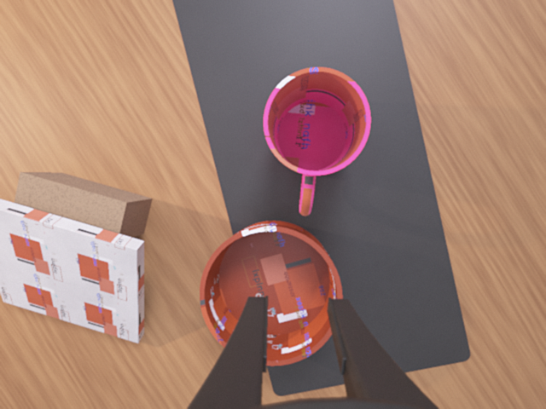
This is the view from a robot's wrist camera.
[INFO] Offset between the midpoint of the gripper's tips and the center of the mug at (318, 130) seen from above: 3.2 inches
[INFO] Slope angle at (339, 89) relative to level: 89°
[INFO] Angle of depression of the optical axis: 84°
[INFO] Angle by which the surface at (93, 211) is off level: 0°
